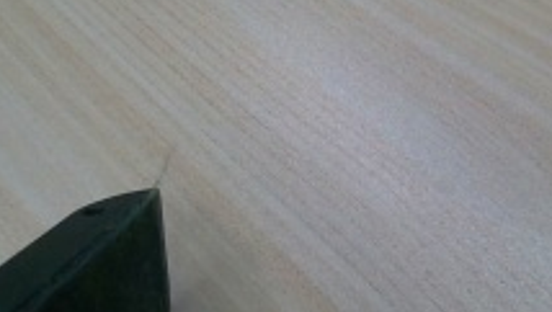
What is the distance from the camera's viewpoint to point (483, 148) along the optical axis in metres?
0.11

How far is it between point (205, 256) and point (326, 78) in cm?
4.5

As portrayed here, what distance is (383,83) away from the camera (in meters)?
0.12

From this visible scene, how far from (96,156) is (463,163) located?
7.4cm

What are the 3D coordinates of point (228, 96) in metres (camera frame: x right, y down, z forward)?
(-0.010, -0.013, 0.123)

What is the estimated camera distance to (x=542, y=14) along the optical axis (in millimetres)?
122

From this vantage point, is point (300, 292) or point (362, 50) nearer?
point (300, 292)

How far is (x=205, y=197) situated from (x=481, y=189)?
0.05 m

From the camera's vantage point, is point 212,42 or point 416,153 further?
point 212,42

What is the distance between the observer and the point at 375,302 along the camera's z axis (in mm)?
97

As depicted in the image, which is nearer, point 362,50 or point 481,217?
point 481,217

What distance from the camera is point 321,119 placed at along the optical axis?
0.12m

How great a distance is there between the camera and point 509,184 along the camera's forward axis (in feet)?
0.34

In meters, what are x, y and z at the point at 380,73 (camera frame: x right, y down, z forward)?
(0.023, -0.018, 0.120)

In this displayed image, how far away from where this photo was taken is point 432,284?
9.7 cm

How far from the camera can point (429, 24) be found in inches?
4.90

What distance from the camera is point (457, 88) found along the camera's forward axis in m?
0.12

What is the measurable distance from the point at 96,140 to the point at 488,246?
8.2 centimetres

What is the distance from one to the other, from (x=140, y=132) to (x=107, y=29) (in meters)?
0.03

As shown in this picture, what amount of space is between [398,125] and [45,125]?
74mm

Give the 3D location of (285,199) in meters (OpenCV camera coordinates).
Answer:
(0.002, 0.009, 0.110)
